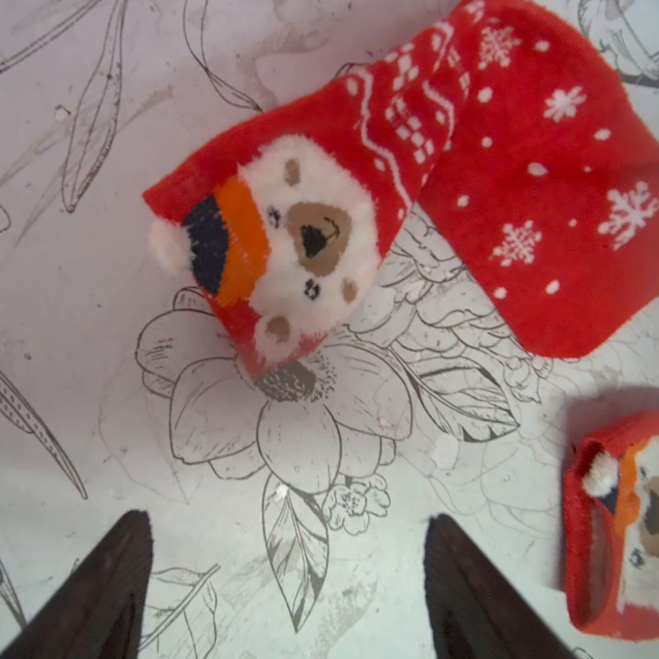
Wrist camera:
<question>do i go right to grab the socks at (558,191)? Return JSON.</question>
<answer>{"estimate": true}</answer>
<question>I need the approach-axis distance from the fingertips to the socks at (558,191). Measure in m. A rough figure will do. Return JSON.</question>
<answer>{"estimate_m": 0.09}</answer>
